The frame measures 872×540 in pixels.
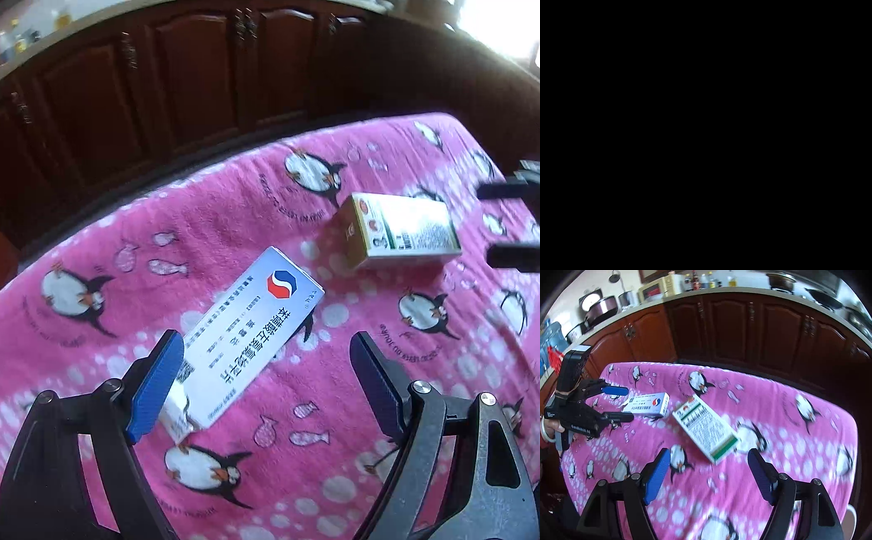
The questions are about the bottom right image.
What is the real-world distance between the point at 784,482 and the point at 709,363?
4.082ft

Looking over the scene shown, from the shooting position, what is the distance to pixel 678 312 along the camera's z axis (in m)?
0.827

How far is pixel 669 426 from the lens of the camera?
0.226m

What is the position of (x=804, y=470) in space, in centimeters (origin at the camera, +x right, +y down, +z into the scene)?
(14.7, 8.0, 13.9)

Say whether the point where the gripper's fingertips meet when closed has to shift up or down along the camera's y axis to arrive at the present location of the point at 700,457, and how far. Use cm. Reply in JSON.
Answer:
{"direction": "down", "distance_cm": 2.4}

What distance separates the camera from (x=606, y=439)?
0.228m

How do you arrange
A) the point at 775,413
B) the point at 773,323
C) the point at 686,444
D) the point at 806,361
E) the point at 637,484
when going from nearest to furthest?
the point at 637,484, the point at 775,413, the point at 686,444, the point at 773,323, the point at 806,361

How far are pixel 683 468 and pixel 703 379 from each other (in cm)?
15.3

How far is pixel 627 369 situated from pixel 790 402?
416mm

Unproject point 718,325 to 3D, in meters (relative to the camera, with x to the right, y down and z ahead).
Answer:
(0.091, -0.734, 0.826)

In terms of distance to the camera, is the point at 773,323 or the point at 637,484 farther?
the point at 773,323

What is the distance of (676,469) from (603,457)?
7.12 inches

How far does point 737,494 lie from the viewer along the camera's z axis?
0.486 ft

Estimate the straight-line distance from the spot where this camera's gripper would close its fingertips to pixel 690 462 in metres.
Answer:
0.069

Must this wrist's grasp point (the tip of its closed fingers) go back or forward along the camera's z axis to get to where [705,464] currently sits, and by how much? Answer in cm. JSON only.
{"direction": "forward", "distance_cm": 5.1}

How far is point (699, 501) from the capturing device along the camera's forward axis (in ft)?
0.484

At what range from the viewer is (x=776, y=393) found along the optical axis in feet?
0.593

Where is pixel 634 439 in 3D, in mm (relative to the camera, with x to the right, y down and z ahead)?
(-143, 42, 220)

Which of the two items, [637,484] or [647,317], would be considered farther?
[647,317]

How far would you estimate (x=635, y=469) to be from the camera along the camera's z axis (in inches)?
7.22

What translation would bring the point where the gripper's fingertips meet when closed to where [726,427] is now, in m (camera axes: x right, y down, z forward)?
(0.025, -0.023, 0.043)

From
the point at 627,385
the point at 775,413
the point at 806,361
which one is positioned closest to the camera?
the point at 775,413

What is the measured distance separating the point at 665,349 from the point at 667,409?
1.100 meters

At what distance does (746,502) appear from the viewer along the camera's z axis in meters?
0.139

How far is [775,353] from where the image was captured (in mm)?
805

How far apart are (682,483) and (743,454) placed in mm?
98

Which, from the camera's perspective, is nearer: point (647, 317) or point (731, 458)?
point (731, 458)
